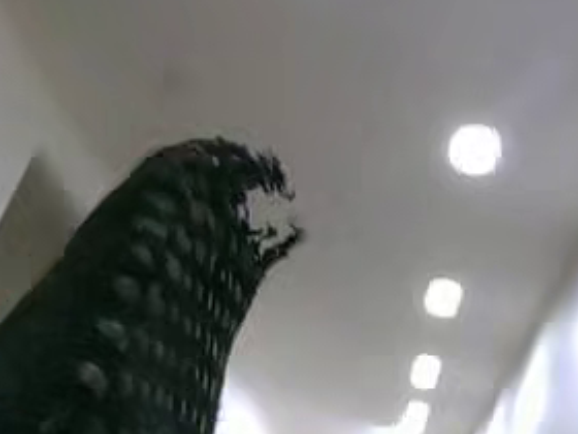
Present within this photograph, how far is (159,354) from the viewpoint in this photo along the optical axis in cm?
7.4

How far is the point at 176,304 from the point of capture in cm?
7.8

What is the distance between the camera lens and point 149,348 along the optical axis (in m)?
0.073

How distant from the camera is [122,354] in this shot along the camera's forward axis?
71 mm

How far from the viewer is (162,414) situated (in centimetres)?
7.2

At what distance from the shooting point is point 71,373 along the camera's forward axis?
0.224ft
